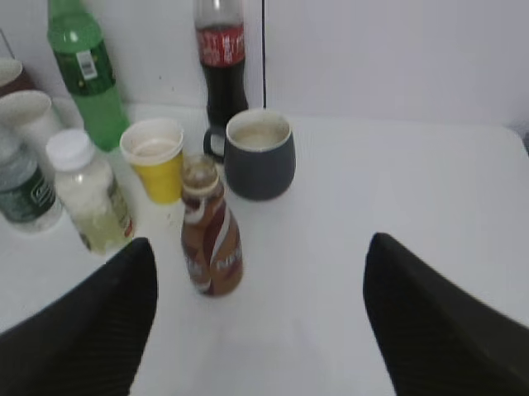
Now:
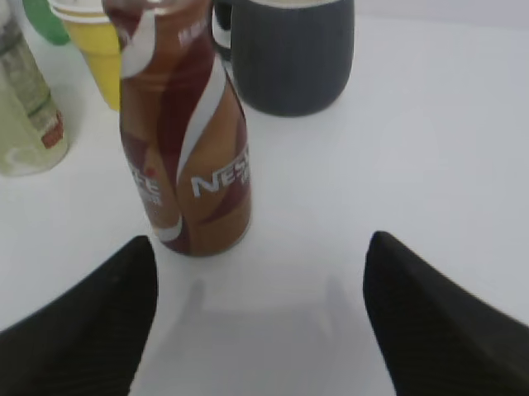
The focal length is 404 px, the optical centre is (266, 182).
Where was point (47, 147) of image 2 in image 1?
[126, 236]
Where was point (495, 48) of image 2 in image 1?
[388, 144]
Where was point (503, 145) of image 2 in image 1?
[382, 217]
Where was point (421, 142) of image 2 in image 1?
[337, 217]
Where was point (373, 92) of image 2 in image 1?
[311, 183]
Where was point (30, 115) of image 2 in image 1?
[119, 222]
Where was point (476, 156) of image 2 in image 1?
[367, 225]
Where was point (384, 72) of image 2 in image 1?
[319, 167]
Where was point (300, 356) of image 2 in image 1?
[271, 342]
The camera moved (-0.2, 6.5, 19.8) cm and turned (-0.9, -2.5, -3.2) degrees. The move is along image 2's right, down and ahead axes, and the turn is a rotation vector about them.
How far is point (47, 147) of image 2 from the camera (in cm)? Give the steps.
Same point in image 1: (126, 236)
Lens distortion: small
Without the rotation = (126, 236) rotated by (0.9, 2.5, 3.2) degrees = (143, 222)
Disparity in x = 143 − 47 = 96 px
Pixels from centre = 143 − 266 = -123 px
Depth = (focal length × move right − pixels from centre × move ahead) / disparity = (404 × (-0.2) − (-123) × 19.8) / 96 = (-80.8 − (-2435.4)) / 96 = 2354.6 / 96 = 24.5 cm
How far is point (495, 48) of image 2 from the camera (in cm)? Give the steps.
Same point in image 1: (388, 144)
Lens distortion: small
Without the rotation = (388, 144) rotated by (0.9, 2.5, 3.2) degrees = (410, 144)
Disparity in y = 144 − 48 = 96 px
Pixels from centre = 144 − 182 = -38 px
Depth = (focal length × move down − pixels from centre × move ahead) / disparity = (404 × 6.5 − (-38) × 19.8) / 96 = (2626 − (-752.4)) / 96 = 3378.4 / 96 = 35.2 cm
